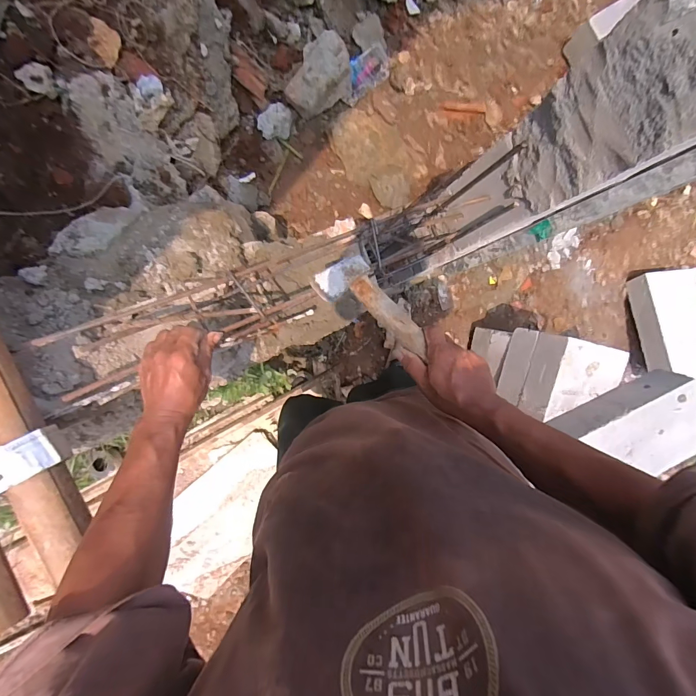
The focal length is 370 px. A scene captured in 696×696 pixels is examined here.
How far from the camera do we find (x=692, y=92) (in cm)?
25.1

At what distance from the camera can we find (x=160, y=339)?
44.1 cm

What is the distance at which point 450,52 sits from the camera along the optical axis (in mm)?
1031

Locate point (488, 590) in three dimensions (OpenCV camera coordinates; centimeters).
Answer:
(6.9, 11.8, 18.2)

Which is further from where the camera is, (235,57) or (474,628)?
(235,57)

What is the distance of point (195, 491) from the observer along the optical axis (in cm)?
117.0

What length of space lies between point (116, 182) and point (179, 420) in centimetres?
53.8

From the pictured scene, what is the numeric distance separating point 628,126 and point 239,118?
0.89 m

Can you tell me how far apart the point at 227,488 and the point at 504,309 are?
109.3 cm

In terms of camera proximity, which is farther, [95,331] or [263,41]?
[263,41]

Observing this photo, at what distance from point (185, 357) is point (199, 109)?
26.99 inches

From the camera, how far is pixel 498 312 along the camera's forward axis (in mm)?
1306

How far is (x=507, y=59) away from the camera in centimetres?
105.6

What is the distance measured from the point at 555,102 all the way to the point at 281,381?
915 millimetres

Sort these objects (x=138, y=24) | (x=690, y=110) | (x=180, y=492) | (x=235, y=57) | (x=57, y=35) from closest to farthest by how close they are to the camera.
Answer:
(x=690, y=110) < (x=57, y=35) < (x=138, y=24) < (x=235, y=57) < (x=180, y=492)

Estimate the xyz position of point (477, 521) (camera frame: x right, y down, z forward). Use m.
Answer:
(0.080, 0.106, 0.230)

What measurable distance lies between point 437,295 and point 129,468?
1.07 metres

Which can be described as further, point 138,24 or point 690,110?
point 138,24

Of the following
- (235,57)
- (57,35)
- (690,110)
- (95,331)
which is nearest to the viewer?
(690,110)

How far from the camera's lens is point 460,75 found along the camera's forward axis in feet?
3.44

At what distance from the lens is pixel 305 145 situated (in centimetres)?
100.4

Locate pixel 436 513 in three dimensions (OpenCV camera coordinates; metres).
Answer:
(0.057, 0.106, 0.240)

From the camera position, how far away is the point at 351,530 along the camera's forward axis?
275 mm
